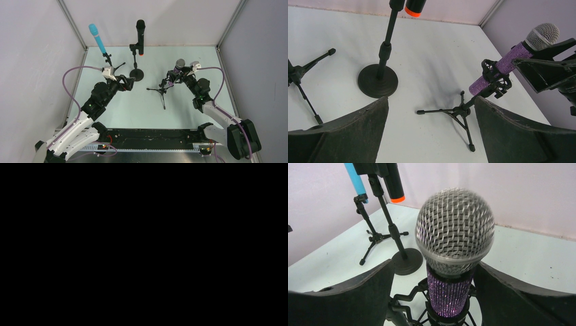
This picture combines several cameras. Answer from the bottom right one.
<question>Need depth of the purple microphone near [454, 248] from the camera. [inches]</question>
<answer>3.3</answer>
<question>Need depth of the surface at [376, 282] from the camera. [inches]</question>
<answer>4.0</answer>
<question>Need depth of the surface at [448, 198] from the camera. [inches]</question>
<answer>3.3</answer>
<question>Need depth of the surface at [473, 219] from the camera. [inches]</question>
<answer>3.1</answer>
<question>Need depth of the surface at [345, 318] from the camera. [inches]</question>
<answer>2.7</answer>
